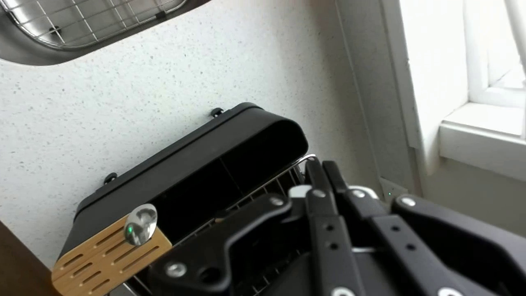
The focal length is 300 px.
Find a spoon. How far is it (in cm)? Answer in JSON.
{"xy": [141, 223], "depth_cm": 28.7}
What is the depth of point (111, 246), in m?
0.309
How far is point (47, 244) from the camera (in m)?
0.460
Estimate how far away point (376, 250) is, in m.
0.095
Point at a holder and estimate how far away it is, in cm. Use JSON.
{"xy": [197, 152], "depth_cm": 37.0}
